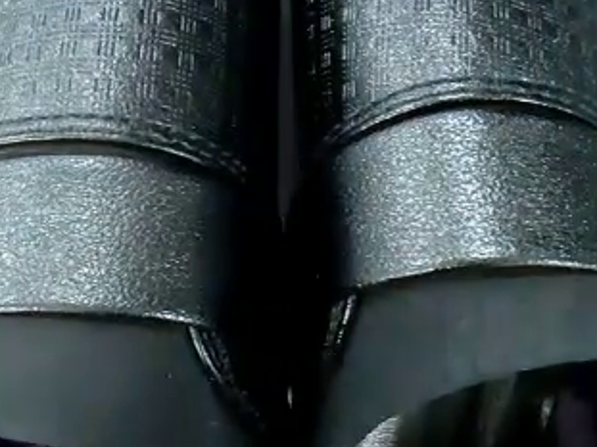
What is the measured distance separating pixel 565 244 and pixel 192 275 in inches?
2.28

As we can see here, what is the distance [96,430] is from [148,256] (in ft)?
0.090

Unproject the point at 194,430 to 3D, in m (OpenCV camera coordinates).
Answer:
(-0.016, 0.031, 0.102)

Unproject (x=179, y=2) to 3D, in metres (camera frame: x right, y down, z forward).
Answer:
(-0.020, -0.038, 0.114)

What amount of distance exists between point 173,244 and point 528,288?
0.055 m

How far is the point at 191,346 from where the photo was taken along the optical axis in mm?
104

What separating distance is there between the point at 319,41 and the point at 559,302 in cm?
6.2

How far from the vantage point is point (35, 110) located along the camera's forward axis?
0.352ft

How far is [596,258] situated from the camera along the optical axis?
10.3 cm

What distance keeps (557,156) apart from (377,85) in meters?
0.032

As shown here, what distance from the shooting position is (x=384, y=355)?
0.105 m

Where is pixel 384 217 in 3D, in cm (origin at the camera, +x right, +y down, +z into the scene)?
(1.4, -0.1, 11.0)

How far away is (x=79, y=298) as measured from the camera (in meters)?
0.099

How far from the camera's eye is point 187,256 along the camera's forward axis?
0.107 m

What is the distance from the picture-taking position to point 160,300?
102 millimetres

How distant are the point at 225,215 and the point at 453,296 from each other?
0.039m

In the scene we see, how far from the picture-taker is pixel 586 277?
10.3 centimetres

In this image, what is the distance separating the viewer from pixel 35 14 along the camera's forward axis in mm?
109
